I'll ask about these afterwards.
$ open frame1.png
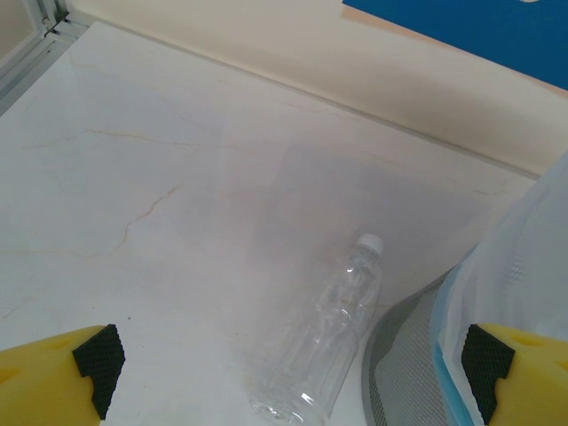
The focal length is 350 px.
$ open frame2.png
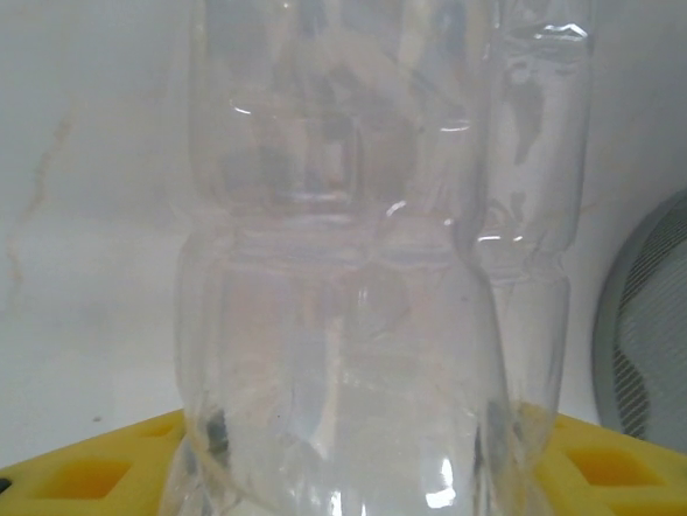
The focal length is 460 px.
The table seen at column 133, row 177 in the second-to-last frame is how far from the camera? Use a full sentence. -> The table seen at column 133, row 177 in the second-to-last frame has a depth from the camera of 380 mm.
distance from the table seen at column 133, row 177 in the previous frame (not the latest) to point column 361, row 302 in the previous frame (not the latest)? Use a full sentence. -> The distance of the table seen at column 133, row 177 in the previous frame (not the latest) from point column 361, row 302 in the previous frame (not the latest) is about 272 mm.
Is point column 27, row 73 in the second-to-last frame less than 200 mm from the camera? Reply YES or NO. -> NO
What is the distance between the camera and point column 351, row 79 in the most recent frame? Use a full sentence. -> Point column 351, row 79 in the most recent frame is at a depth of 245 mm.
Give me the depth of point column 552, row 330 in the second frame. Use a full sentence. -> The photo places point column 552, row 330 in the second frame at a depth of 228 mm.
